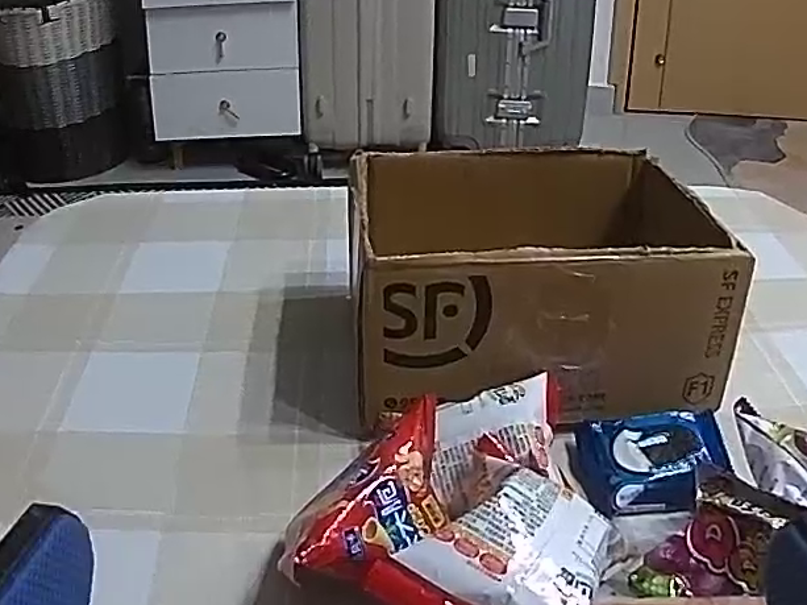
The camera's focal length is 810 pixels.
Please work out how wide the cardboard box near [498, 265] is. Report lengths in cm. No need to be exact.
It's about 25 cm across.
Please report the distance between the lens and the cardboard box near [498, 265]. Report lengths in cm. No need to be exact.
Looks like 47 cm.
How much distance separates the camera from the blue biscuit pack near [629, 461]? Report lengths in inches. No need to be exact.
Its depth is about 18 in.
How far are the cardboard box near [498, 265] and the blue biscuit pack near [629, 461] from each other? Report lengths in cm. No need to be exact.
14 cm
